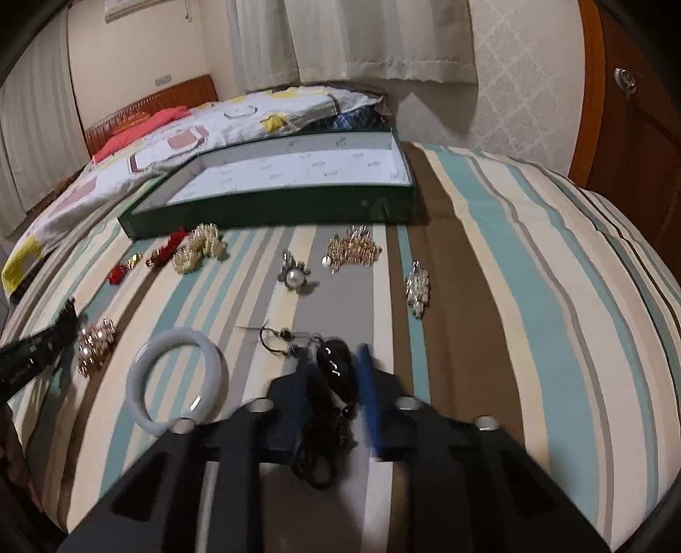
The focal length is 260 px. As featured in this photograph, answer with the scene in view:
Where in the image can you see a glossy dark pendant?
[336,365]

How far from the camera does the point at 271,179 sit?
0.978 feet

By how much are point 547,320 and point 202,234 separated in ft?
0.88

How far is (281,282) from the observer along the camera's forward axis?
16.3 cm

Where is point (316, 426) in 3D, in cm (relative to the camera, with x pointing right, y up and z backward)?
(-0.6, -5.6, -9.8)

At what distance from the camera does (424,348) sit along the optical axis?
0.421ft

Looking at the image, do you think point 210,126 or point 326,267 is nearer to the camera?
point 326,267

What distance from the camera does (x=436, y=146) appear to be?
1.359 feet

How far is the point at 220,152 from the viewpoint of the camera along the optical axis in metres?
0.36

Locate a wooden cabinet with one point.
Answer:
[629,149]

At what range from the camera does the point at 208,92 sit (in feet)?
5.93

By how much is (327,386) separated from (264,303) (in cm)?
7.2

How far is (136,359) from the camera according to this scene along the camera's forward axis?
13.5 centimetres

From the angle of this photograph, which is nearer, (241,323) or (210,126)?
(241,323)

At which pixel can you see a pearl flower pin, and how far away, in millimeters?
[294,277], 158 millimeters

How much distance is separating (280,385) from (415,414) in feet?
0.16

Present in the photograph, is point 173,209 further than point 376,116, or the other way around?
point 376,116

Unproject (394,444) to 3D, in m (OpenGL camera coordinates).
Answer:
(0.018, -0.044, -0.065)

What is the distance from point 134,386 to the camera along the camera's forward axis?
12.2 centimetres

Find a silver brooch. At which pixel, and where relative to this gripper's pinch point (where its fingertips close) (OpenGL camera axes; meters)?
(417, 287), offset (0.051, 0.039, -0.022)

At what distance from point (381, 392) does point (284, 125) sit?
0.82 m
